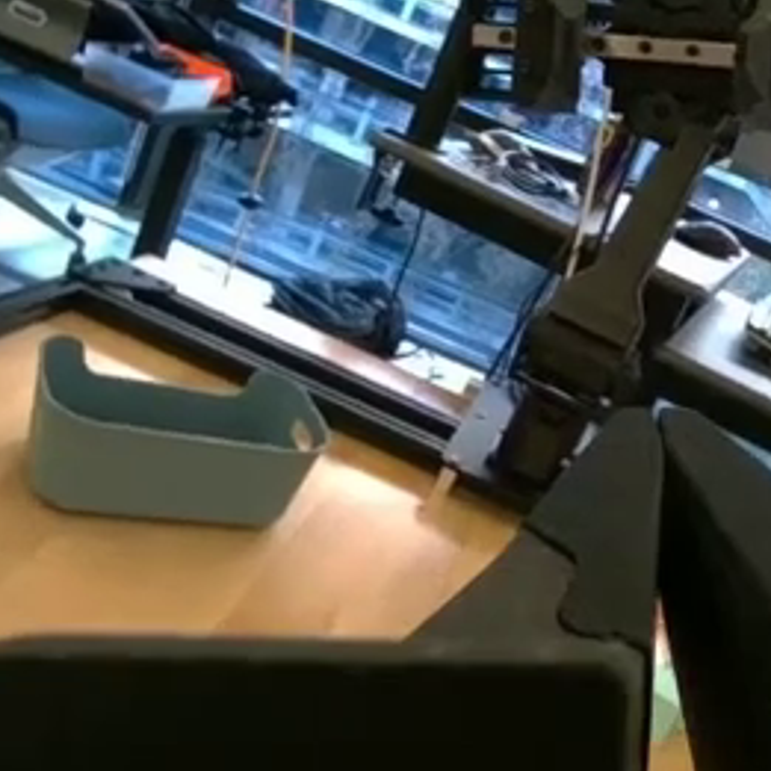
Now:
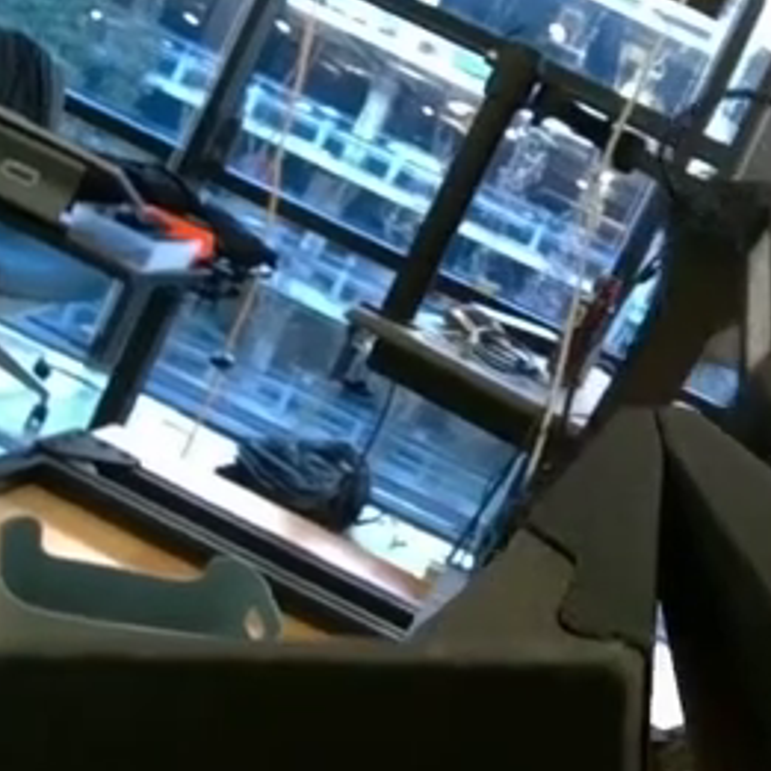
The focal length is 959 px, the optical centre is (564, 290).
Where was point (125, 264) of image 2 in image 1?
[144, 104]
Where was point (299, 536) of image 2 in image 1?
[340, 357]
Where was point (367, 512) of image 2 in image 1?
[404, 346]
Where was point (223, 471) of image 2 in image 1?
[260, 305]
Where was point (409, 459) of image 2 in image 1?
[440, 298]
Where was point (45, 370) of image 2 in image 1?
[78, 219]
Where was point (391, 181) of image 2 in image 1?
[407, 18]
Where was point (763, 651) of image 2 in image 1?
on the gripper
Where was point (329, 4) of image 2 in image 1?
out of view
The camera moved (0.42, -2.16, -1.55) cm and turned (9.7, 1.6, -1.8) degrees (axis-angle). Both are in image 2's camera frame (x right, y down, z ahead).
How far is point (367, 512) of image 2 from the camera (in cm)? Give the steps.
Same point in image 1: (404, 346)
Lens distortion: small
Corrected for the turn = (404, 346) rotated by (-9.7, -1.6, 1.8) degrees = (368, 507)
Parallax in y = 507 - 512 = -5 px, too small to triangulate
Estimated depth ≈ 327.2 cm
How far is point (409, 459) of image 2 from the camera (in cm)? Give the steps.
Same point in image 1: (440, 298)
Lens distortion: small
Corrected for the turn = (440, 298) rotated by (-9.7, -1.6, 1.8) degrees = (408, 458)
Parallax in x = 408 - 409 = -1 px, too small to triangulate
Estimated depth ≈ 332.6 cm
